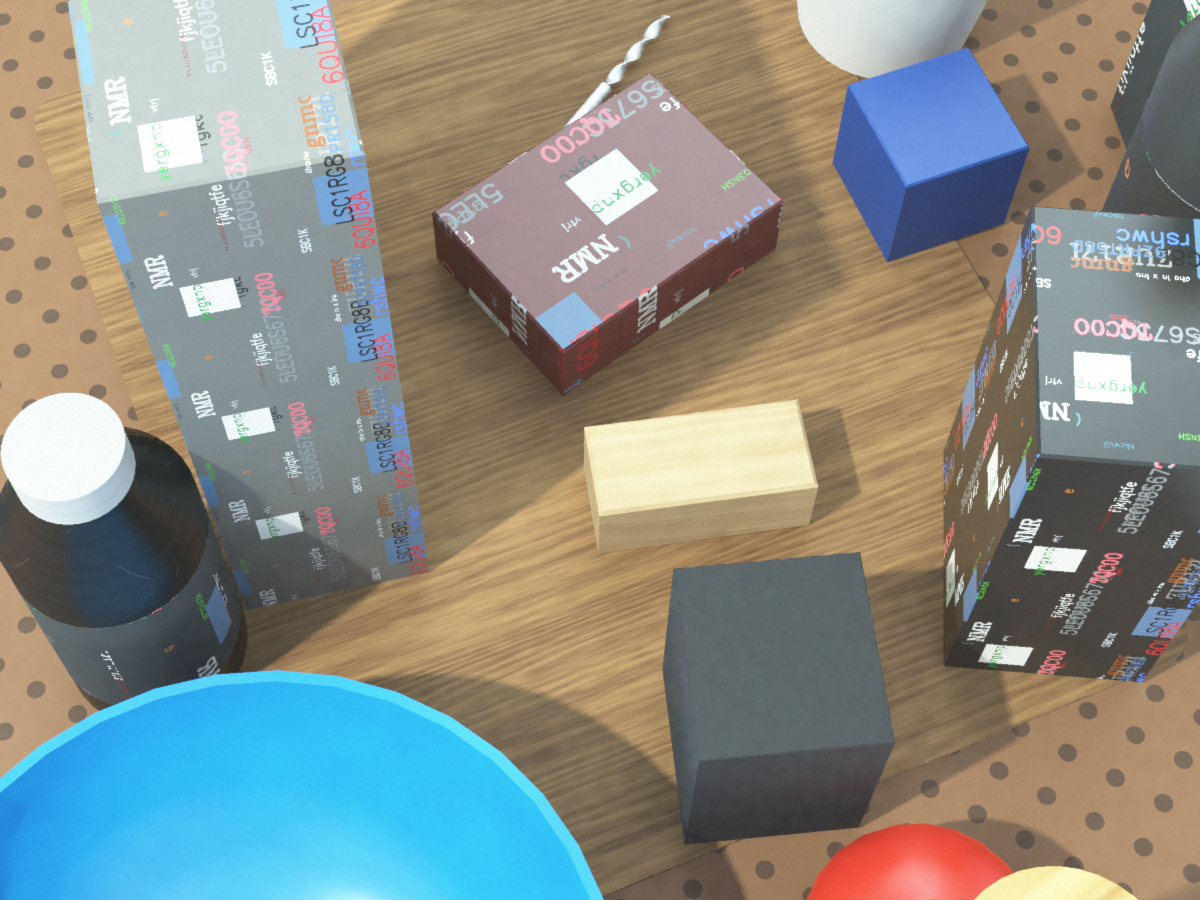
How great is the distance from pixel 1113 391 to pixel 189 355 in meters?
0.22

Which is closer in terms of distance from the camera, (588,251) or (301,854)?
(301,854)

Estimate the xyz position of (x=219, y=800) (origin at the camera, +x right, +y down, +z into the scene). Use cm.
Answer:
(-10.5, 9.7, 54.2)

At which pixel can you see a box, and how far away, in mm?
(606, 231), 628 mm

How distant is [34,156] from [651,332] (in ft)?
0.73

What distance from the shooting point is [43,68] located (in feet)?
2.27

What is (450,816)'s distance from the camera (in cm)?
53.3

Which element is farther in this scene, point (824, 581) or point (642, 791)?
point (642, 791)

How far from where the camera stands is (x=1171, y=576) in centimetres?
52.2

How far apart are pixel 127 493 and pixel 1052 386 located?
0.23m

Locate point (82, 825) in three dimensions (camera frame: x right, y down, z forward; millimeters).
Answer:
(-139, 101, 527)

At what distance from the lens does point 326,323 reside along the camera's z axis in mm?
467

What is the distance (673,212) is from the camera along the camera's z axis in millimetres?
632

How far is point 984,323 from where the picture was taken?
64.7 cm

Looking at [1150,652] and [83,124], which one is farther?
[83,124]

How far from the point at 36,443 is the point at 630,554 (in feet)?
0.65

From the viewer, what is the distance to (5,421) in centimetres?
62.7

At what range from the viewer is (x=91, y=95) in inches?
16.51
